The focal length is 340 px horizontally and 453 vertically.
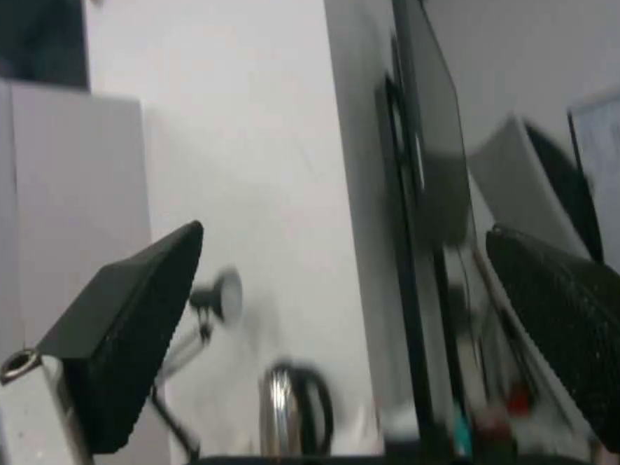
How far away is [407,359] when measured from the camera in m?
1.043

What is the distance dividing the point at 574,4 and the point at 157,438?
124.85 inches

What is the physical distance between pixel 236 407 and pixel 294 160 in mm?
640

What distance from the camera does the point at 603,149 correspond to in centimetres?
198.2

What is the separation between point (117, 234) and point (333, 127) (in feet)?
2.874

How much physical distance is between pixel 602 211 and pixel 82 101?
2.735m

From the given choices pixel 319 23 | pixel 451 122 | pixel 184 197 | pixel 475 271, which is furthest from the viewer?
pixel 475 271

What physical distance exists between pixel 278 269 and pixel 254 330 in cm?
17.7

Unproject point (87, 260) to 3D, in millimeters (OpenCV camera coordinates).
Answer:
(-773, 74, 1191)

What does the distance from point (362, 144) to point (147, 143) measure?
2.895 ft

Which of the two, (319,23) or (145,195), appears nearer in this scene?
(319,23)

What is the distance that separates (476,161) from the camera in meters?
1.643

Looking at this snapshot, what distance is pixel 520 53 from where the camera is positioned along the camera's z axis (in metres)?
2.503

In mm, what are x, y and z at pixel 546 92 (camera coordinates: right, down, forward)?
(1711, -759, 2415)

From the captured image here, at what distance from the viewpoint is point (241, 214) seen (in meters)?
1.114

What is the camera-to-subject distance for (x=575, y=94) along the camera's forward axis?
2.321 metres

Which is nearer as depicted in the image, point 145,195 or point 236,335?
point 236,335

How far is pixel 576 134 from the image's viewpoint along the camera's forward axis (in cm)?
205.3

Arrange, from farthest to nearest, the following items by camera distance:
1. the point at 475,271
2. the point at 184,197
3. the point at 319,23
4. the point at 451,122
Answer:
the point at 475,271, the point at 184,197, the point at 451,122, the point at 319,23

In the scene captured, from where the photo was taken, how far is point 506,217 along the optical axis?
5.343ft

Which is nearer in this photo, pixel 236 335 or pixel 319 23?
pixel 319 23

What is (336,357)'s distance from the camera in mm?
945

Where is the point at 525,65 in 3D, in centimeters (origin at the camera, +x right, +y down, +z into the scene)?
(160.7, -93.2, 248.6)
